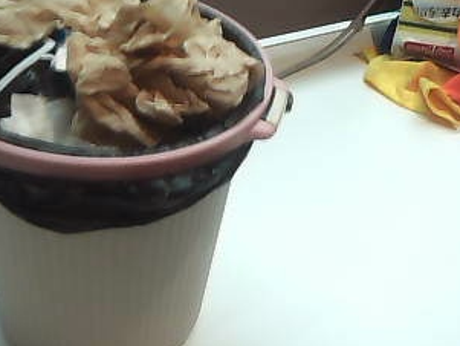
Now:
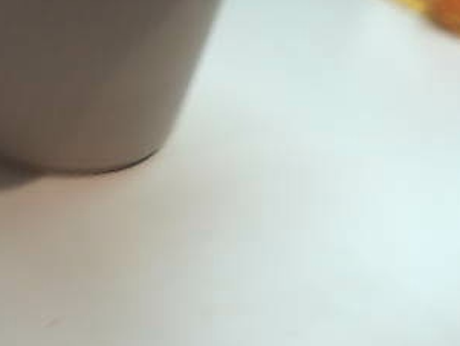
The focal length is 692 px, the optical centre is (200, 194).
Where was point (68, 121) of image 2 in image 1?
out of view
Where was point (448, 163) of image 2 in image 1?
[432, 286]
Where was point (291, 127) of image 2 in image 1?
[295, 280]
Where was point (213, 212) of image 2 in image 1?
out of view
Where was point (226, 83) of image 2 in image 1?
[241, 244]
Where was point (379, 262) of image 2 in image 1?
out of view
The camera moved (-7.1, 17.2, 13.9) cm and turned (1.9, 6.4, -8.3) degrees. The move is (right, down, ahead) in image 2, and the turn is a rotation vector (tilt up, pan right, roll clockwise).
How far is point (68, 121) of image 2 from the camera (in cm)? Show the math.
Same point in image 1: out of view, so can't triangulate
Estimated depth: about 41.0 cm
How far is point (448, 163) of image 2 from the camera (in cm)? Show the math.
Same point in image 1: (432, 286)
Lens distortion: small
Without the rotation = (432, 286) rotated by (-1.9, -6.4, 8.3) degrees = (333, 333)
Shift in y = 333 - 163 = 170 px
Pixels from centre = 333 - 194 = 139 px
Depth = (focal length * move down - pixels from centre * move ahead) / shift = (692 * 17.2 - 139 * 13.9) / 170 = (11902.4 - 1932.1) / 170 = 9970.3 / 170 = 58.6 cm
